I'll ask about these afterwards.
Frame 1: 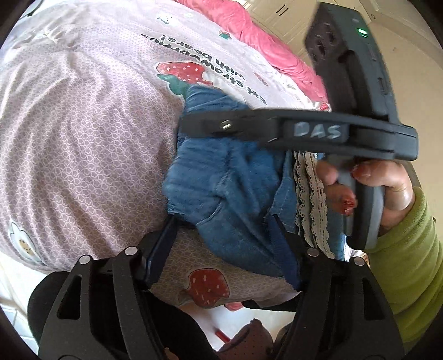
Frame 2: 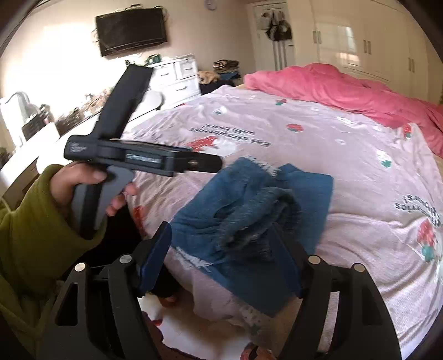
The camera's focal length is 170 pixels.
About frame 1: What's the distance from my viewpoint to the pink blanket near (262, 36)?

roughly 0.63 m

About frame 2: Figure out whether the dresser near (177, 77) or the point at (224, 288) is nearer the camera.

the point at (224, 288)

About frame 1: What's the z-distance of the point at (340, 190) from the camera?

roughly 0.11 m

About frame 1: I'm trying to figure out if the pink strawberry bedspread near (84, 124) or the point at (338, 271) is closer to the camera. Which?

the point at (338, 271)

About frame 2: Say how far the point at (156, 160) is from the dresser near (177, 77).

roughly 1.69 m

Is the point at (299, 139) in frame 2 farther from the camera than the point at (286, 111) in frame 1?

yes

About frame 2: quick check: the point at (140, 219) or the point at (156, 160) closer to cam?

the point at (156, 160)

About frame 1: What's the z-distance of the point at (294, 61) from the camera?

roughly 0.73 m

